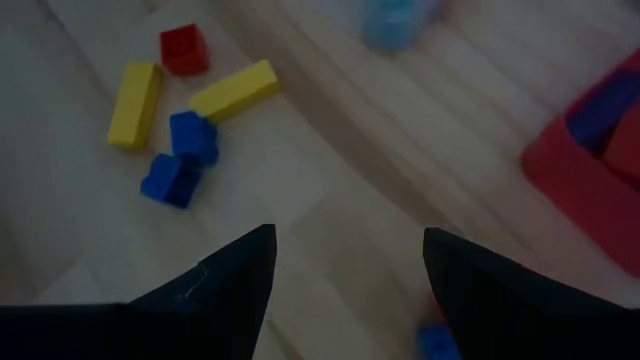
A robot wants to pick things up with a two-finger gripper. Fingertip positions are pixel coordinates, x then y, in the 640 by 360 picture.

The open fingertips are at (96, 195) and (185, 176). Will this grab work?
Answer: No

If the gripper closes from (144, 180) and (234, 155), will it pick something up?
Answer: Yes

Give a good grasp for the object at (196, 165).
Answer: [[164, 133], [249, 120]]

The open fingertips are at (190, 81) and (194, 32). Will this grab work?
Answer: Yes

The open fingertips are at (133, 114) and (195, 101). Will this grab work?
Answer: No

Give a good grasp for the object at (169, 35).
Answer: [[159, 64], [219, 49]]

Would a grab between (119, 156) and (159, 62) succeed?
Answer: Yes

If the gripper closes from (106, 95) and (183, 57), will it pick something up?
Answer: No

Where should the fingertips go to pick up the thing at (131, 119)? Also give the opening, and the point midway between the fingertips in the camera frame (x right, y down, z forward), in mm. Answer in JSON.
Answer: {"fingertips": [[110, 110], [170, 105]], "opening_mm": 54, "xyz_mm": [-155, -62, 273]}

